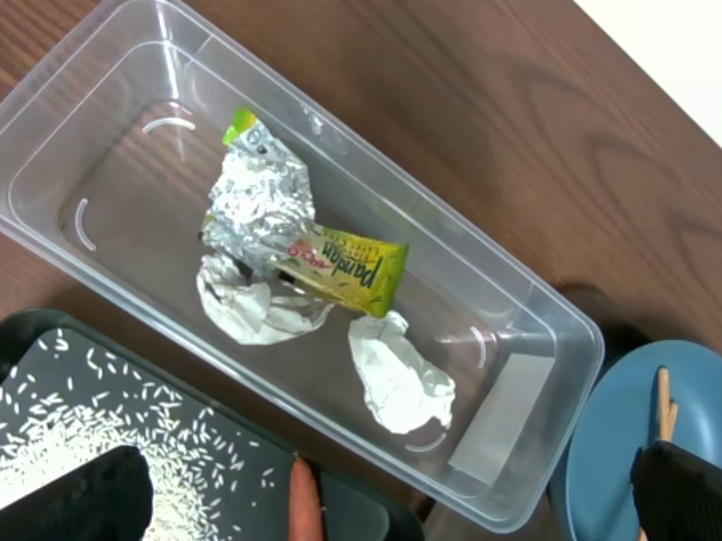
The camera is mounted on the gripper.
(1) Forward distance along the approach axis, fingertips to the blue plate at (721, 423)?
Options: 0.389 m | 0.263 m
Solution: 0.263 m
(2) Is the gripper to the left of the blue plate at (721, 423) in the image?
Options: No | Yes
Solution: Yes
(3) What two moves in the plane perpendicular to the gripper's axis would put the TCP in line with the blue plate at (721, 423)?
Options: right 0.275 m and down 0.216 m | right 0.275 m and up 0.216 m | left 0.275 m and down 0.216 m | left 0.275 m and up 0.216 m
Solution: right 0.275 m and down 0.216 m
